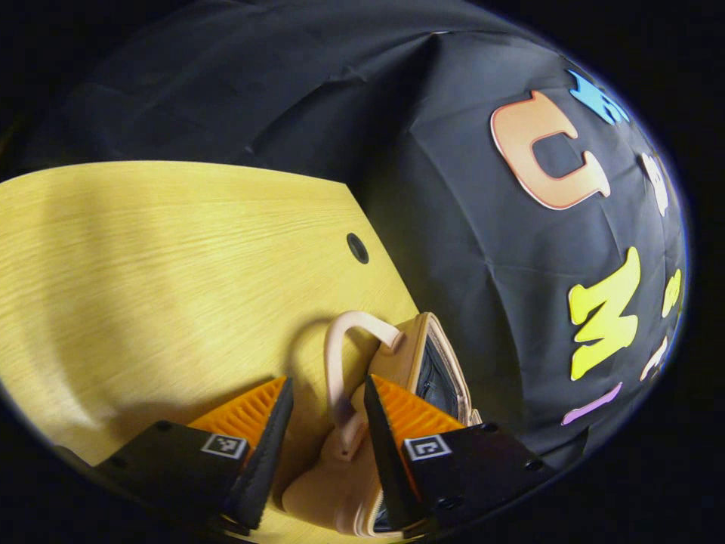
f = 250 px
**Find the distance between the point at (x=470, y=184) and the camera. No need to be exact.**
14 in

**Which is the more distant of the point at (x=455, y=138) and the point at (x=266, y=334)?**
the point at (x=455, y=138)

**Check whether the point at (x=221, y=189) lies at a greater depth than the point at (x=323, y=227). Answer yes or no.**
no

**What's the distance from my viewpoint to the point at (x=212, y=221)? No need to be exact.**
5 in

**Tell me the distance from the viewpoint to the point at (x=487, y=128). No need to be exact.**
12 in

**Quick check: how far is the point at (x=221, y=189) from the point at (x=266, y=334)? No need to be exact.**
5 in

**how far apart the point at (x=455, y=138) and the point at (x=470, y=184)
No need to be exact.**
4 in

